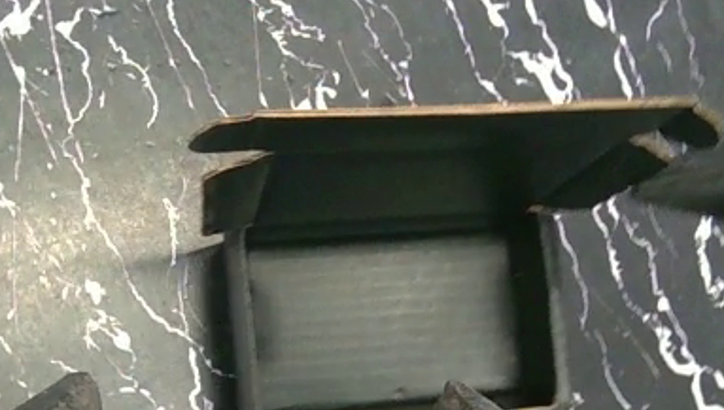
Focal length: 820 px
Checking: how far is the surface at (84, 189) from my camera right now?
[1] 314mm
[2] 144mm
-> 1
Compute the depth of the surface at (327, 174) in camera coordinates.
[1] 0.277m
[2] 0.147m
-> 1
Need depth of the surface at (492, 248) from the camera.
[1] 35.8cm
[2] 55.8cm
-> 1
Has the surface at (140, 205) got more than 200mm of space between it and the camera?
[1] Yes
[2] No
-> 1
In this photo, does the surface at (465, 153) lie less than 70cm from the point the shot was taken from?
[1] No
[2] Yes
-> 2
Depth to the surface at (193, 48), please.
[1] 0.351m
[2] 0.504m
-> 1
